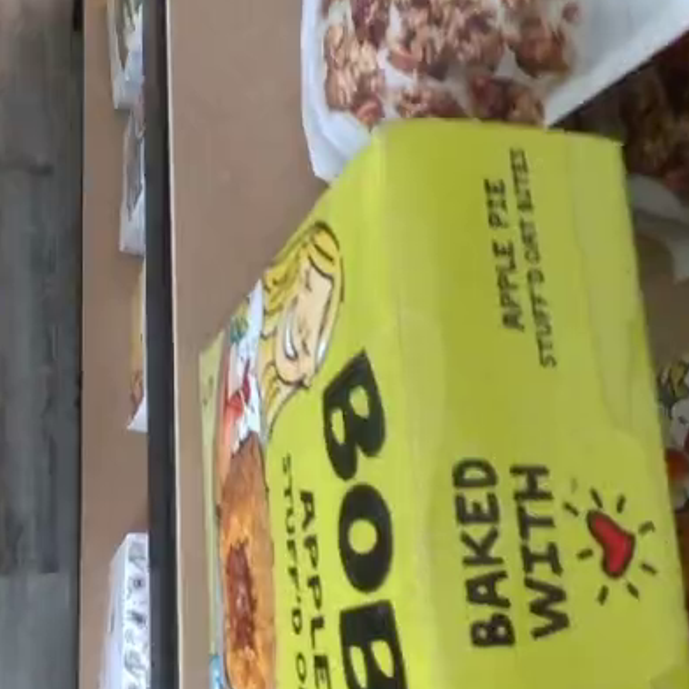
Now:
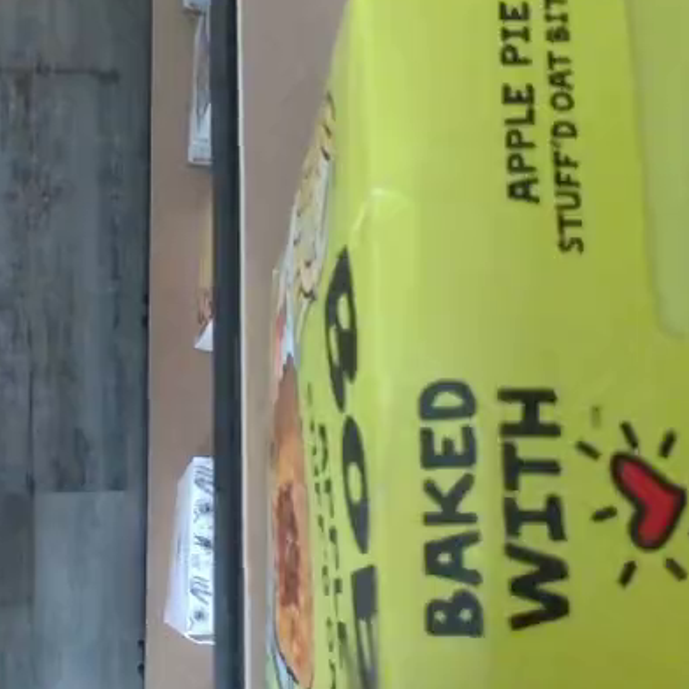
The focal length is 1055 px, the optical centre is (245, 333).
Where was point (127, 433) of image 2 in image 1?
[59, 515]
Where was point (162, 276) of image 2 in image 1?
[94, 361]
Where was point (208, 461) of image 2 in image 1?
[142, 537]
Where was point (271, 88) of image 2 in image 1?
[198, 192]
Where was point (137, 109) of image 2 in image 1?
[69, 202]
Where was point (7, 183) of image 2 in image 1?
out of view
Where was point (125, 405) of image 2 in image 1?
[57, 487]
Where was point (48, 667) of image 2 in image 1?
out of view
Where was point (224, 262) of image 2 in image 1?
[157, 343]
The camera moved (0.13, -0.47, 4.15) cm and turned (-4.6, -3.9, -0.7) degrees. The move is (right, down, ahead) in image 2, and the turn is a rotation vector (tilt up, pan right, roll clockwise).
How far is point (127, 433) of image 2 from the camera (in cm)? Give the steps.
In image 1: (59, 515)
Lens distortion: small
With the camera's turn undone = (59, 515) rotated by (4.6, 3.9, 0.7) degrees = (132, 426)
Shift in y = 426 - 433 = -7 px, too small to triangulate
Depth by eye ~ 101.0 cm
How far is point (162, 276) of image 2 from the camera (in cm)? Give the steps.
In image 1: (94, 361)
Lens distortion: small
With the camera's turn undone = (94, 361) rotated by (4.6, 3.9, 0.7) degrees = (167, 275)
Shift in x = 167 - 162 = 5 px, too small to triangulate
Depth by eye ~ 97.2 cm
